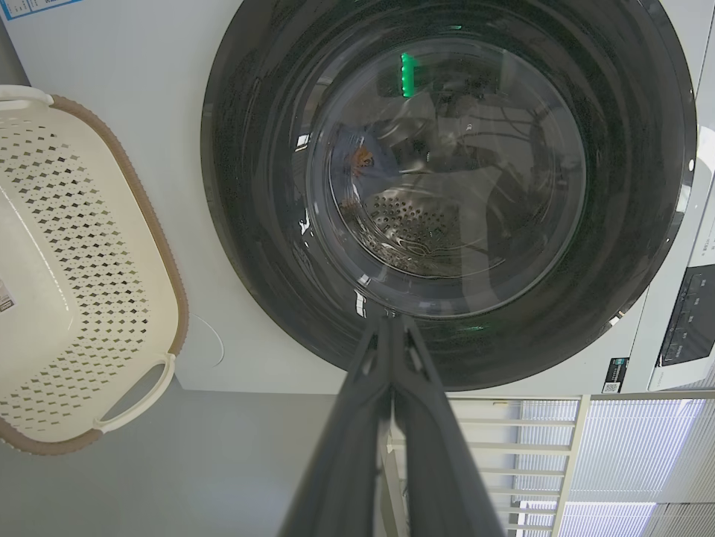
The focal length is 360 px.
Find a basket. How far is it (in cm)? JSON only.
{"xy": [56, 300], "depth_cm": 40.7}
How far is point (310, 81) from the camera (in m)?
0.323
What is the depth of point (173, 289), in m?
0.426
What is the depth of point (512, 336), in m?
0.410
